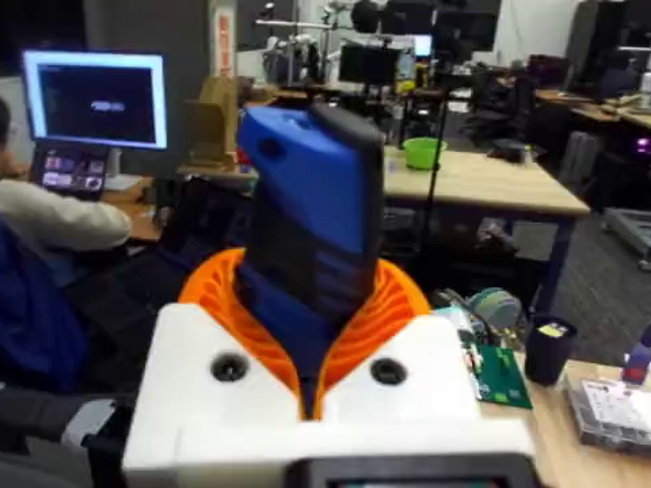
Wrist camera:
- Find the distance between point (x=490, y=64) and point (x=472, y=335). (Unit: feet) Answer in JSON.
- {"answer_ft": 23.4}
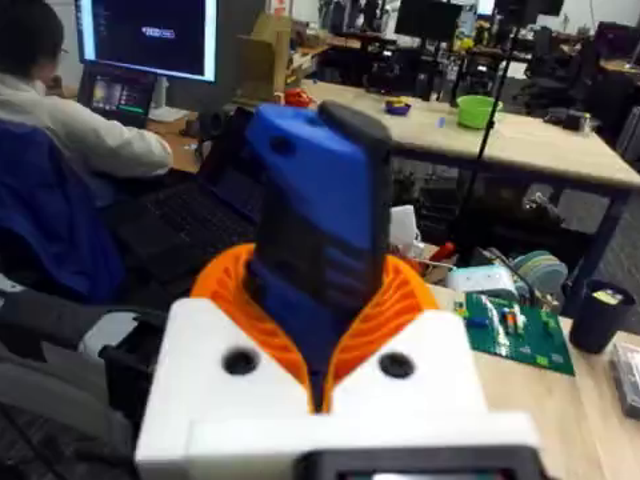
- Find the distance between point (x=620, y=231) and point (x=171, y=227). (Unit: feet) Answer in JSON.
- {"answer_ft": 13.0}
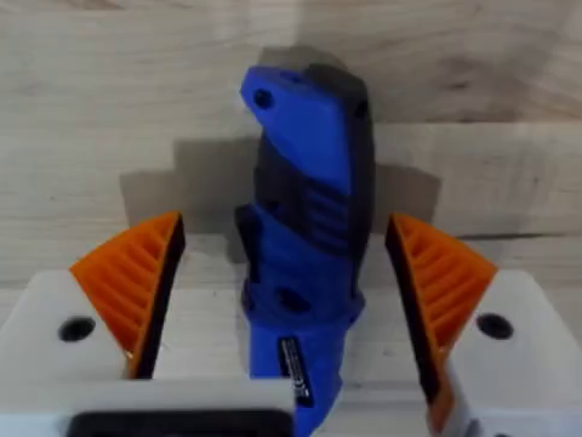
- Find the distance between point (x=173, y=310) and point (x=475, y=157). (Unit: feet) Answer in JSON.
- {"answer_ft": 0.6}
